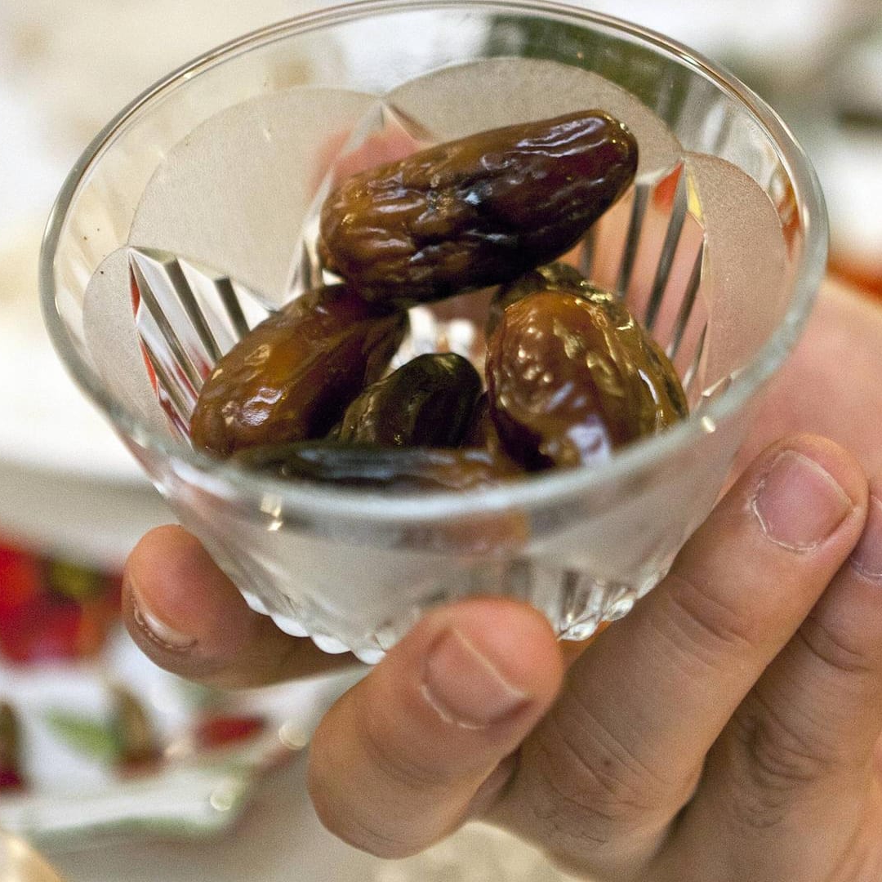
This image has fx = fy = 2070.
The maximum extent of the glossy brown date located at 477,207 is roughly 0.038 metres.
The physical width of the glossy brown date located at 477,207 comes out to 0.017 metres.
